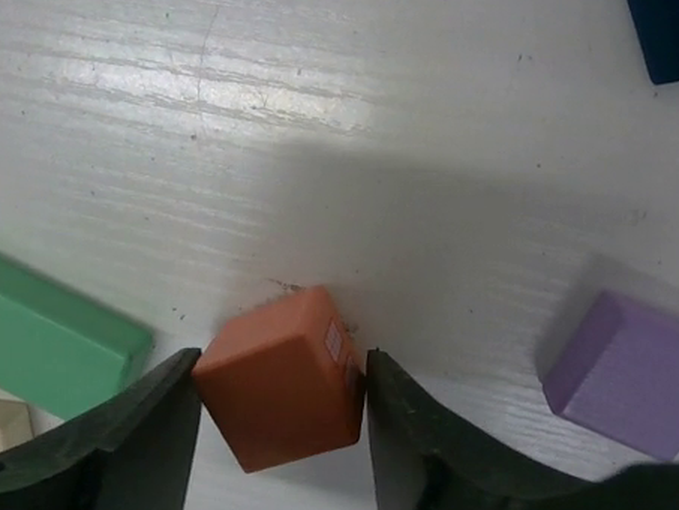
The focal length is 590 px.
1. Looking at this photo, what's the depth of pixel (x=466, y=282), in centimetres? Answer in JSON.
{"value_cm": 14.4}
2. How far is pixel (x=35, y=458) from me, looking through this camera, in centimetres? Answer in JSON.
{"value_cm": 7.5}
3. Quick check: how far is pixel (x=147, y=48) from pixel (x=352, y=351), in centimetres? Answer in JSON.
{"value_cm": 8.8}
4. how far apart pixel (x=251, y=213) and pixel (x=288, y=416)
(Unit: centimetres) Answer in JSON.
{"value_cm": 5.0}
